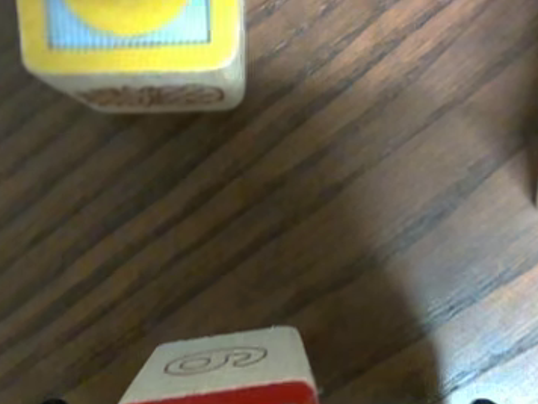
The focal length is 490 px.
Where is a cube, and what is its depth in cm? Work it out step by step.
Pixel: (132, 43)
Edges: (21, 46), (244, 46)
Size in pixels = 244 - 21 = 223 px
Physical size ≈ 3.0 cm
Distance = focal length × physical size / size in pixels = 490 × 3.0 / 223 = 6.6 cm
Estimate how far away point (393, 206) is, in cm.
9.9
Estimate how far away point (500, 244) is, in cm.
10.0
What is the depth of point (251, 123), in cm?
9.7
